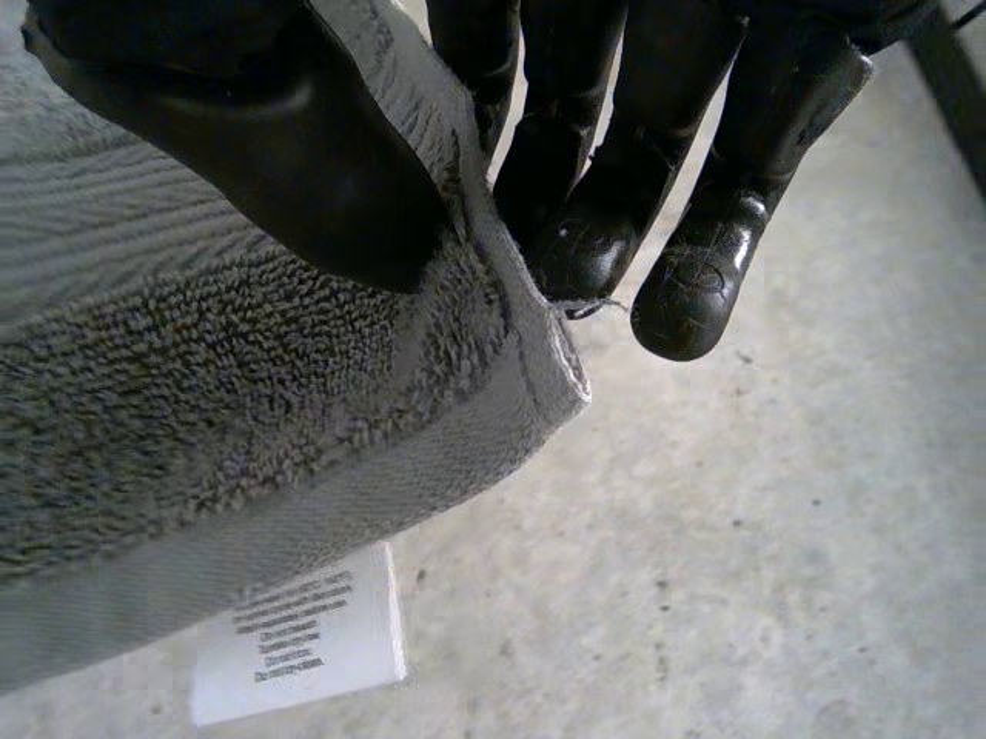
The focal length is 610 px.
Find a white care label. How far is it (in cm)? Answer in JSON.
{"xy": [301, 635], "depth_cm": 51.2}
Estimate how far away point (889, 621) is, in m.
0.72
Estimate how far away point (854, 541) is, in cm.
73.8
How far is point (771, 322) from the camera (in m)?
0.81
